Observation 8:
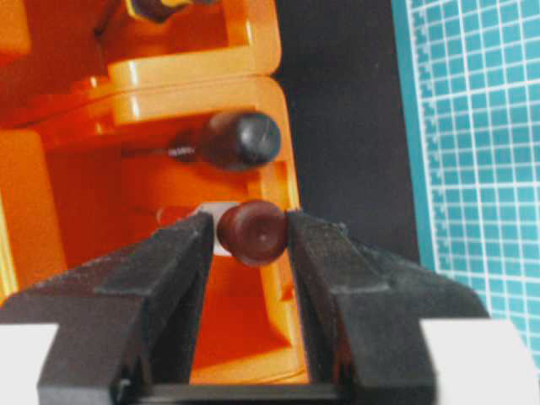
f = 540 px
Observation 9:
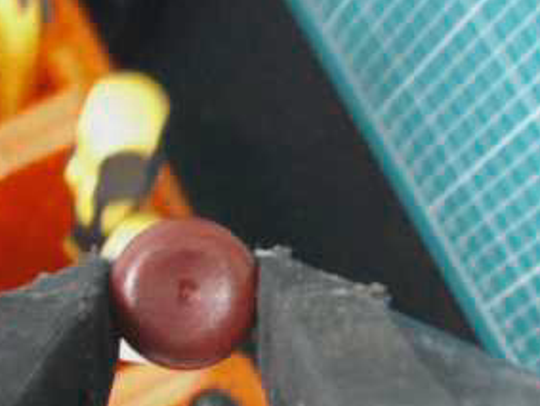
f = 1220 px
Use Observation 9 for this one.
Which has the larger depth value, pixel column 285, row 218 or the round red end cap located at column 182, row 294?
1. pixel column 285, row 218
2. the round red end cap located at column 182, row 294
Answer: 1
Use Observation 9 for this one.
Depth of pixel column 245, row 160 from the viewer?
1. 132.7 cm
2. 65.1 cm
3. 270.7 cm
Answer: 2
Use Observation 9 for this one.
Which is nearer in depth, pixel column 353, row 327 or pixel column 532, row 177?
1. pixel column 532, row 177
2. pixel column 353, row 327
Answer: 2
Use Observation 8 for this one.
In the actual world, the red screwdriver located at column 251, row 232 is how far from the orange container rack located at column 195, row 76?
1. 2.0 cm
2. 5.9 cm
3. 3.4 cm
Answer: 2
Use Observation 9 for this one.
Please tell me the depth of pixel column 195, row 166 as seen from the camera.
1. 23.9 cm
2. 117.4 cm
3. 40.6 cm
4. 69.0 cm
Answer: 4
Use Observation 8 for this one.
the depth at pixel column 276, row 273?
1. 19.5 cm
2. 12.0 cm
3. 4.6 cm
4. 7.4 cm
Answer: 1
